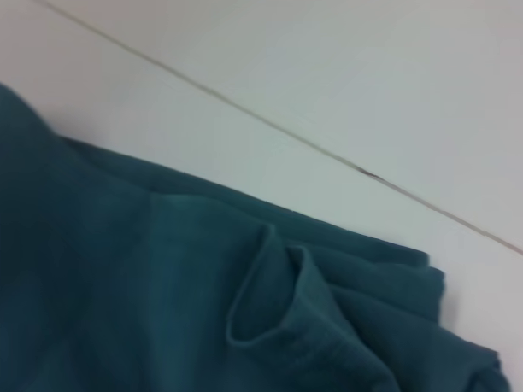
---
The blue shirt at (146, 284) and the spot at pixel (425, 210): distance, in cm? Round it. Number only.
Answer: 16
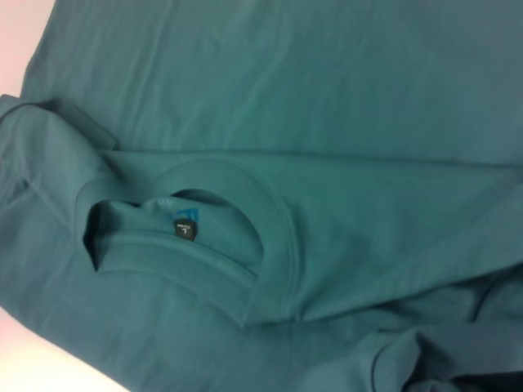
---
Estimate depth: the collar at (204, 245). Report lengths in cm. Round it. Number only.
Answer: 35
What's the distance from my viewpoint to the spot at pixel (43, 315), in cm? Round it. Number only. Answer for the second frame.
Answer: 42
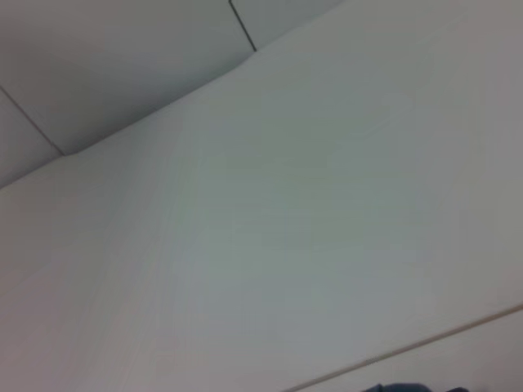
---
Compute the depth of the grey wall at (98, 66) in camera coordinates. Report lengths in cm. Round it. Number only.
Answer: 77
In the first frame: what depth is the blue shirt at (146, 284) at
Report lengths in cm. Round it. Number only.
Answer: 23
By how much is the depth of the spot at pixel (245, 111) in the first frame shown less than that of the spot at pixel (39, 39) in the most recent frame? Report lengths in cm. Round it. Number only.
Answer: 42
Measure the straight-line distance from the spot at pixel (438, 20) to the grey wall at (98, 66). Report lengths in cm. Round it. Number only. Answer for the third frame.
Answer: 49
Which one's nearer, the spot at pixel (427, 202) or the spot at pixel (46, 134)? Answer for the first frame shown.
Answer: spot at pixel (46, 134)
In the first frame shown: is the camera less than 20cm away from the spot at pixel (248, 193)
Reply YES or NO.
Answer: NO
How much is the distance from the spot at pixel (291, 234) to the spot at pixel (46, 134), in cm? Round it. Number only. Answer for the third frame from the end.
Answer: 13
